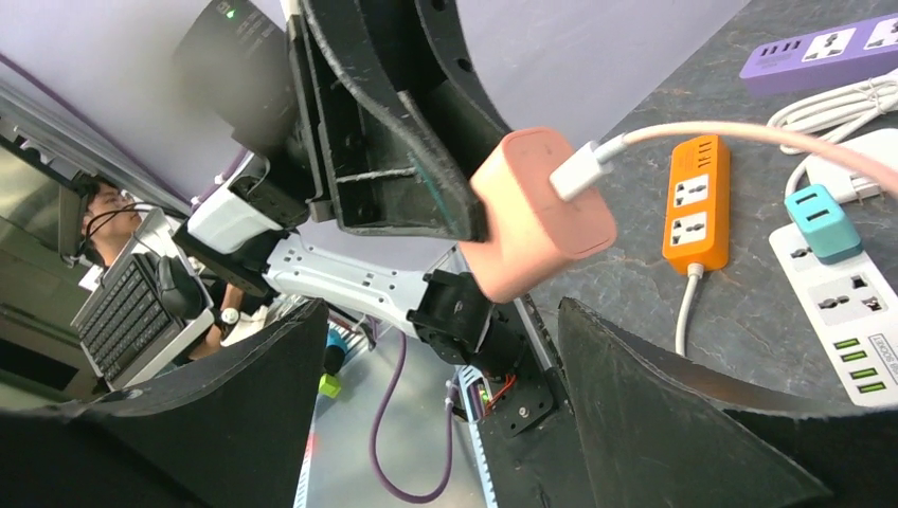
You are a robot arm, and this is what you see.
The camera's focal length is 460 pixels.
1. So, is the plug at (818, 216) currently left of my fingers?
no
2. With respect to the plug at (818, 216), what is the relative position of the white power strip at (843, 290) along the camera's left/right, up/down and forward/back axes? Roughly is fine.
right by 1 in, down by 2 in, forward by 0 in
